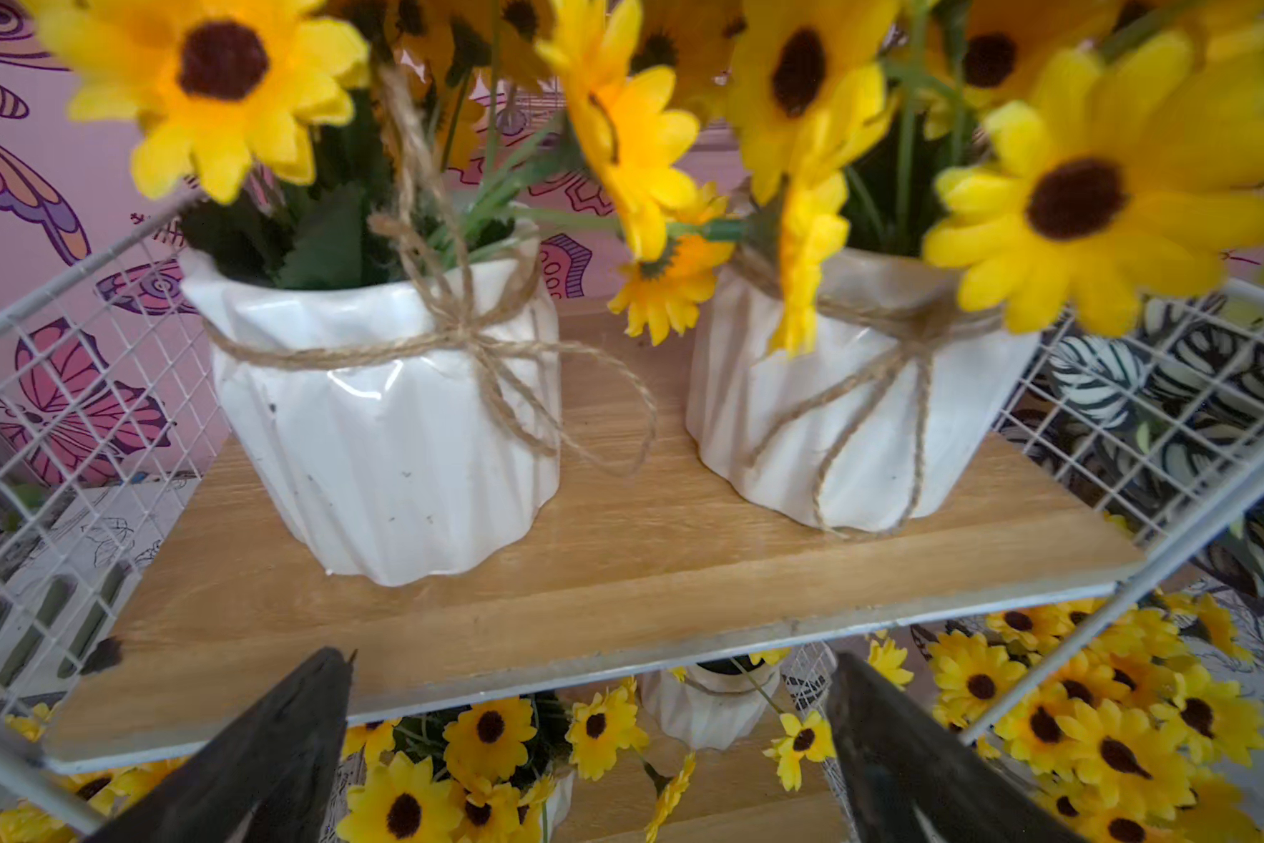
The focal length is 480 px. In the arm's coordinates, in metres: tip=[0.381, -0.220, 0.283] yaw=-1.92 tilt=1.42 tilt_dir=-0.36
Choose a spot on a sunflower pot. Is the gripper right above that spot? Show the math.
Sunflower pot: pixel (404, 486)
Spot straight below the gripper: (585, 728)
Error right in the image ~ -0.043 m
Error up in the image ~ 0.032 m
Image right, in the arm's axes = (cos(yaw), sin(yaw)) = (cos(-1.92), sin(-1.92)) = (-0.342, -0.940)
Image up, in the arm's axes = (-sin(yaw), cos(yaw)) = (0.940, -0.342)
Move = error right * image right + error up * image up = -0.043 * (-0.342, -0.940) + 0.032 * (0.940, -0.342) = (0.045, 0.029) m
New position = tip + move = (0.381, -0.220) + (0.045, 0.029) = (0.426, -0.191) m
Distance to move = sqrt(0.045**2 + 0.029**2) = 0.054 m
Lined up (within 0.02 m)? 0.054 >= 0.02, so no
